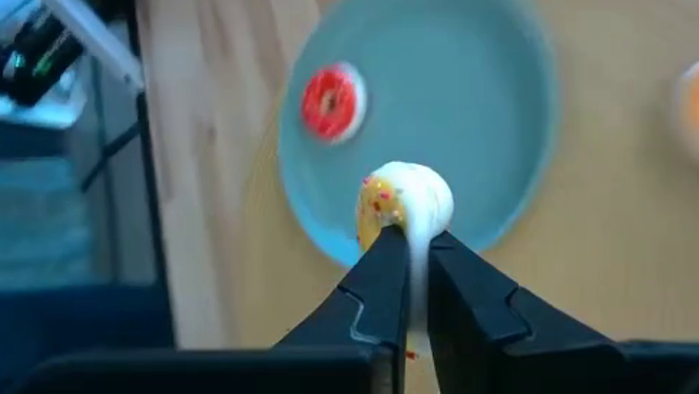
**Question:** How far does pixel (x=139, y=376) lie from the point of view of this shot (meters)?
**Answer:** 0.035 m

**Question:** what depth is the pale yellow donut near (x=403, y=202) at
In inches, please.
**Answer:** 4.2 in

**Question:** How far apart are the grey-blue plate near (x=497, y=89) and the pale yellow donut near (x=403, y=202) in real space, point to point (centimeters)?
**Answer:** 16.8 cm

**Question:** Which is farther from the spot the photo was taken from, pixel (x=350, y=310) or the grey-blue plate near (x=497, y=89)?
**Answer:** The grey-blue plate near (x=497, y=89)

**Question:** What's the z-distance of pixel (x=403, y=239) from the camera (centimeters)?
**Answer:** 9.8 cm

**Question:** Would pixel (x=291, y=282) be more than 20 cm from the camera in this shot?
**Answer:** Yes

